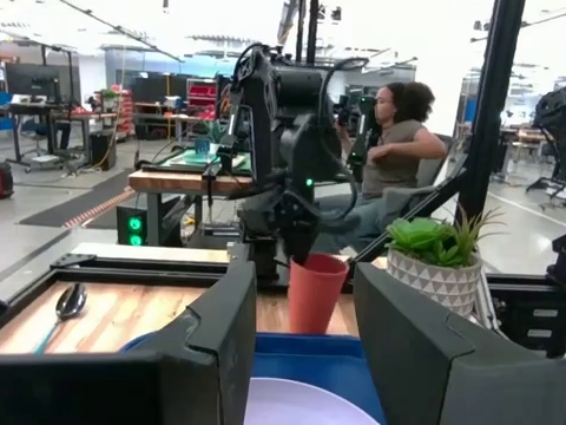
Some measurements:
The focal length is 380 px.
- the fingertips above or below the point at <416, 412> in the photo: Above.
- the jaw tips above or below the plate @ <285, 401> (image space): Above.
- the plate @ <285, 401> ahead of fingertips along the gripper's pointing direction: 20.6 cm.
